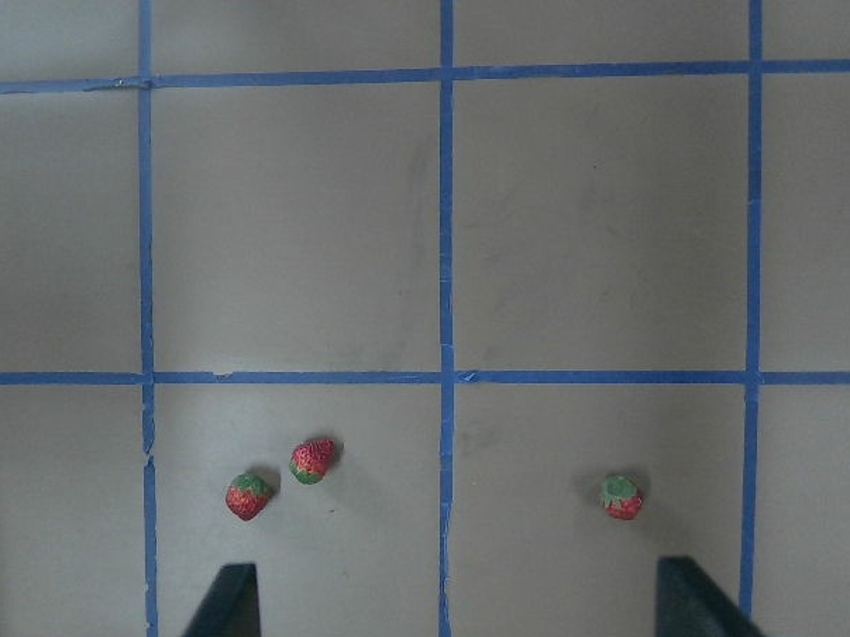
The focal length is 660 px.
Robot, is the small red strawberry at (x=250, y=492) under 47cm from your finger tips?
Answer: Yep.
